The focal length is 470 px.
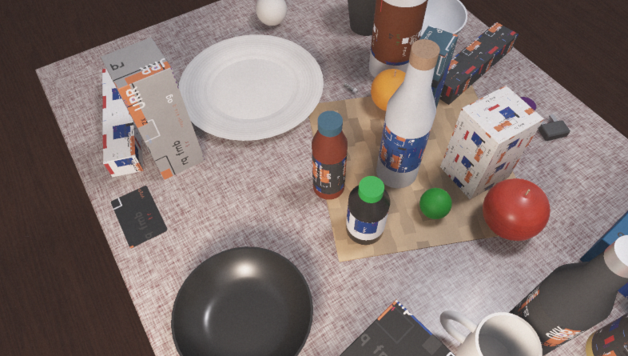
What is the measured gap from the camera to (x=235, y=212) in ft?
2.173

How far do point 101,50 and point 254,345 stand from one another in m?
0.602

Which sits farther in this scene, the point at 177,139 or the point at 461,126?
the point at 177,139

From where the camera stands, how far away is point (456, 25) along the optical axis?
33.06 inches

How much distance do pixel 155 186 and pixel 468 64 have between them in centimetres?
52.6

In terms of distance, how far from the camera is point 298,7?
907 mm

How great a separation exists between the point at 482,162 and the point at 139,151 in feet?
1.595

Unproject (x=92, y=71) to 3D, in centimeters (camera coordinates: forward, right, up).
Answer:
(82.0, -38.3, 18.3)

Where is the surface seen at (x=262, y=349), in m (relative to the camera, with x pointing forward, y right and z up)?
(0.555, -0.061, -0.202)

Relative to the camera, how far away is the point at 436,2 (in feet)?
2.837

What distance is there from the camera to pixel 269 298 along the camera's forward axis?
589 millimetres

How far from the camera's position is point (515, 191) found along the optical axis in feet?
1.922

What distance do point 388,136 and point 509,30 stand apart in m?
0.374

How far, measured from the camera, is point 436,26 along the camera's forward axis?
866 millimetres

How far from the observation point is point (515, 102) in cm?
59.1

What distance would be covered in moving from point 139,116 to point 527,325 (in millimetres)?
503

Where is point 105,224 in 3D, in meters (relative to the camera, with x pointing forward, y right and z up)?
(0.655, -0.288, -0.064)

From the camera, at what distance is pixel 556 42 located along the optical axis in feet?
7.290

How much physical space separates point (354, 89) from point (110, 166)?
1.286ft
